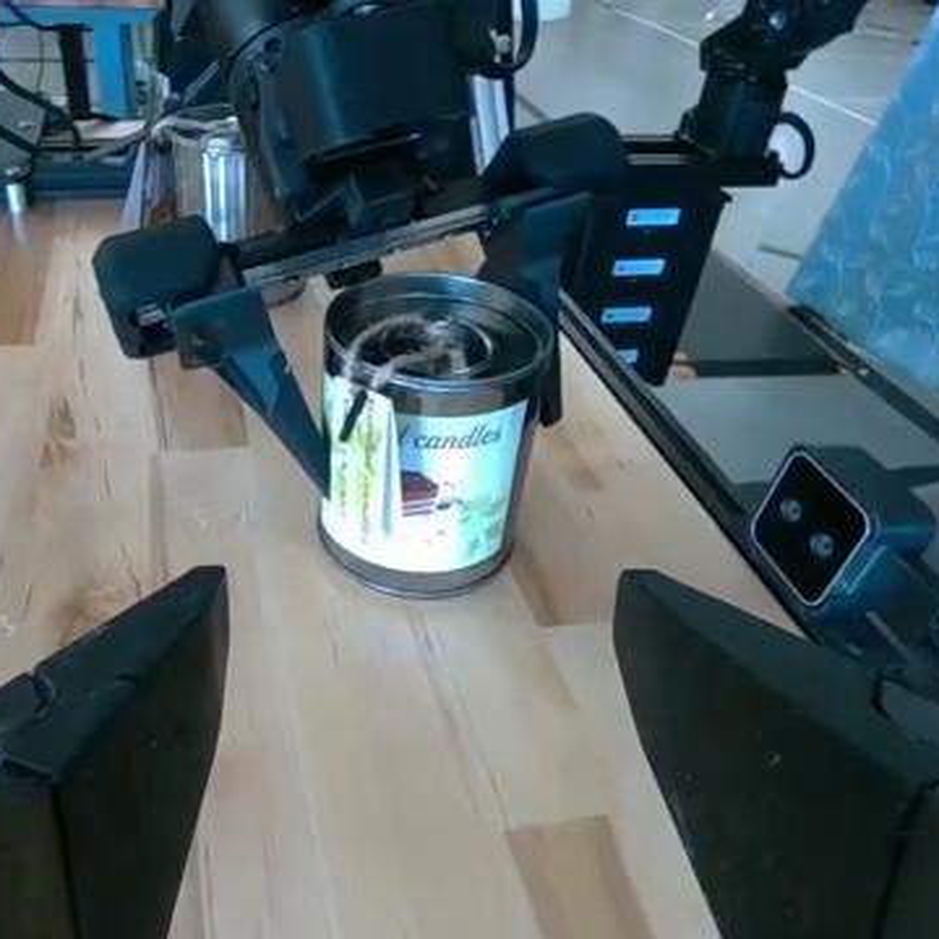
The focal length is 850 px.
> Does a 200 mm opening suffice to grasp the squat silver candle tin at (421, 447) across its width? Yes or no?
yes
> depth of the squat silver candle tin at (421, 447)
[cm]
The depth is 26.9 cm.
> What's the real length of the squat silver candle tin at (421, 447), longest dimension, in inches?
Looks like 4.5 in.
